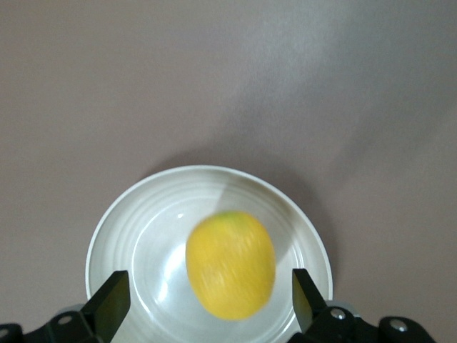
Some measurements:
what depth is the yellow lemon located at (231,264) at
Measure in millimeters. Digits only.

184

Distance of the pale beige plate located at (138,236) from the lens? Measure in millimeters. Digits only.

244

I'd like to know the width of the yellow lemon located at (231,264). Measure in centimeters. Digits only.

6.4

